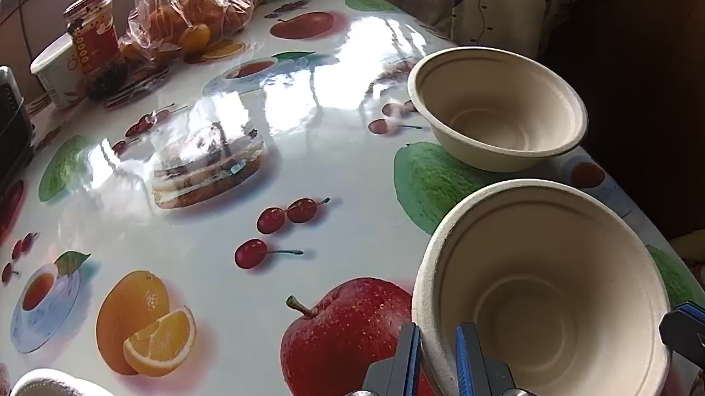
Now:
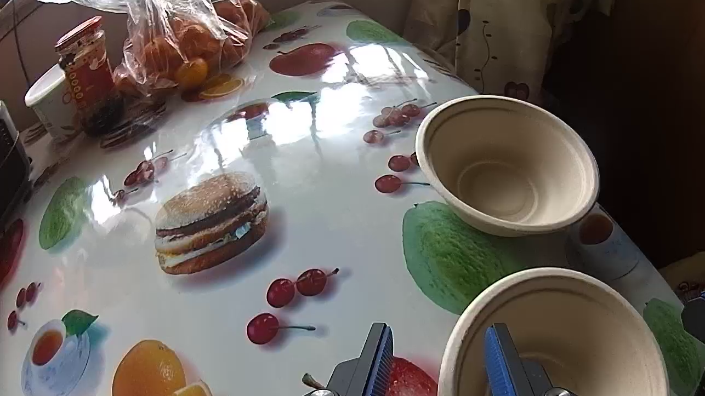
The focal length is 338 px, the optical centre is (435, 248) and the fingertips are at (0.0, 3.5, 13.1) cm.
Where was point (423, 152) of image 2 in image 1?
[414, 91]
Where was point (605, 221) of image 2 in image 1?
[597, 169]
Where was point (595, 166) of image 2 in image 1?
[583, 109]
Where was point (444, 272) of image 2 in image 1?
[434, 203]
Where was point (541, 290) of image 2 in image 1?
[527, 202]
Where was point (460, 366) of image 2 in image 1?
[441, 280]
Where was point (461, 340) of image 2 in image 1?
[438, 253]
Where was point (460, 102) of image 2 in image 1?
[450, 51]
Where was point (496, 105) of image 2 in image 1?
[485, 55]
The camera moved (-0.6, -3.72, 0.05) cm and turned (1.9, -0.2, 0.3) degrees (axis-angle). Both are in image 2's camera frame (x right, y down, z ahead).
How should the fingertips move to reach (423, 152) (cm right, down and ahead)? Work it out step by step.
Same point in image 1: (414, 91)
Lens distortion: too large to triangulate
Estimated depth ≈ 20.8 cm
Right of the camera ≈ -0.8 cm
Down from the camera ≈ -6.1 cm
From the fingertips = (right, down, depth) − fingertips = (-0.8, -6.1, 20.8) − (0.0, 3.5, 13.1) = (-0.8, -9.6, 7.7) cm
Between the fingers? no
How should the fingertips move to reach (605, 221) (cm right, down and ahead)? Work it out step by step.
Same point in image 1: (597, 169)
Lens distortion: too large to triangulate
Estimated depth ≈ 27.2 cm
Right of the camera ≈ 15.0 cm
Down from the camera ≈ -2.4 cm
From the fingertips = (right, down, depth) − fingertips = (15.0, -2.4, 27.2) − (0.0, 3.5, 13.1) = (15.0, -5.9, 14.1) cm
Between the fingers? no
